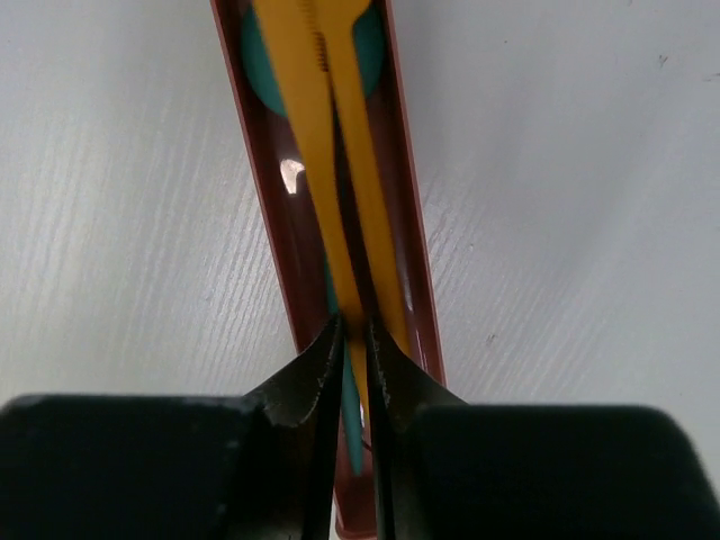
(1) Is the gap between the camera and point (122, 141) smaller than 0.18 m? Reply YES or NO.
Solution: YES.
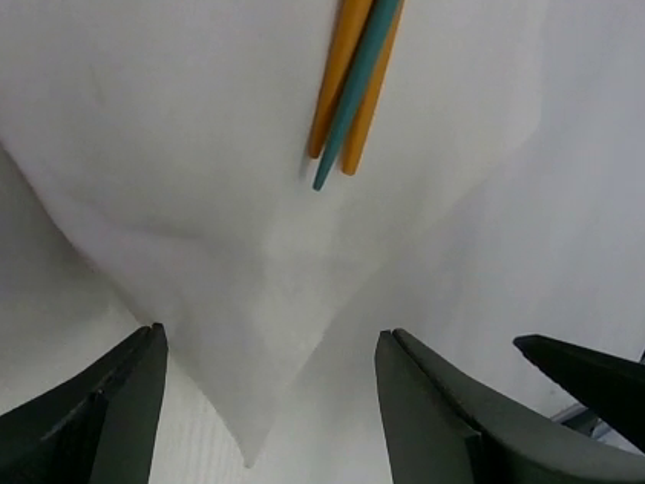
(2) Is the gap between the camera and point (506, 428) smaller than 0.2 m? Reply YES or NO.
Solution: YES.
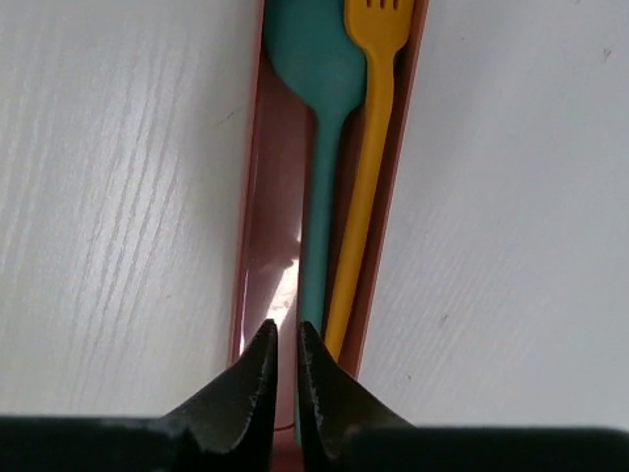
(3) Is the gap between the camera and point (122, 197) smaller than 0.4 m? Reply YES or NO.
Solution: YES.
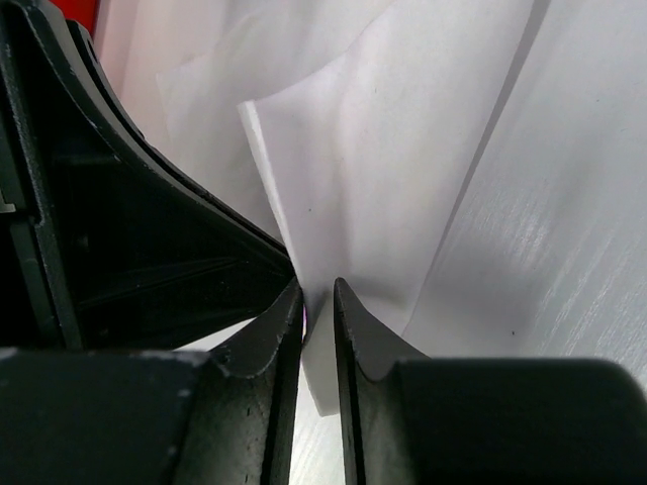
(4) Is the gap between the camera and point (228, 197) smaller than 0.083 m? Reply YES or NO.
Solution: NO.
